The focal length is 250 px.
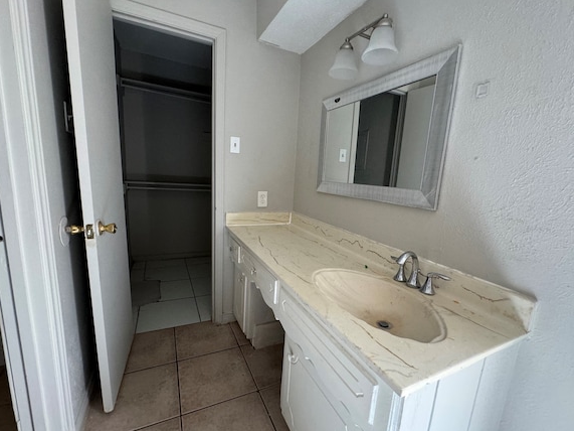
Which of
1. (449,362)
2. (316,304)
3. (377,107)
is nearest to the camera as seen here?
(449,362)

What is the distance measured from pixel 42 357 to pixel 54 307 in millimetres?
168

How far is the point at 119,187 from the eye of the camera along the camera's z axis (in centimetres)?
144

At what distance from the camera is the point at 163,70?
2.80 metres

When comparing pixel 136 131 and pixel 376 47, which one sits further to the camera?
pixel 136 131

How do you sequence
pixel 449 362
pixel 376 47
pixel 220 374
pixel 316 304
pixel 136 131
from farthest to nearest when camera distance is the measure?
pixel 136 131 → pixel 220 374 → pixel 376 47 → pixel 316 304 → pixel 449 362

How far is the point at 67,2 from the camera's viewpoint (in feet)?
2.73

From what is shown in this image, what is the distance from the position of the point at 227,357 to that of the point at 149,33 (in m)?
2.54

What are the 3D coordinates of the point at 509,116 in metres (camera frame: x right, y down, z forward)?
(0.65, -0.29, 0.73)

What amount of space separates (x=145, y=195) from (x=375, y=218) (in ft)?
9.07

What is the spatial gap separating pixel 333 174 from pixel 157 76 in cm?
246

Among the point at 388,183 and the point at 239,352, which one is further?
the point at 239,352

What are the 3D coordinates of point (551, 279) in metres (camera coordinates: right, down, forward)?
(0.70, 0.17, 0.65)

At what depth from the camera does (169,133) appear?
299 cm

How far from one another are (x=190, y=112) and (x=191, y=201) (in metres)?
1.05

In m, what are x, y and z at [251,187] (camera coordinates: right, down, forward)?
(-0.24, -0.19, 1.79)

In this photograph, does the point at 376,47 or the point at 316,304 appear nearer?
the point at 316,304

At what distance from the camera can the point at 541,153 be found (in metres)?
0.67

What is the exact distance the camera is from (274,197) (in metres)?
1.87

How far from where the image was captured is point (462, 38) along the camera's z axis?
0.85 meters

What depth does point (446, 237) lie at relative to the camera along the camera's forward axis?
898mm

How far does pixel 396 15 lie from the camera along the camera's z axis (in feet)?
3.53

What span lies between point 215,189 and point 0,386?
1.44 metres
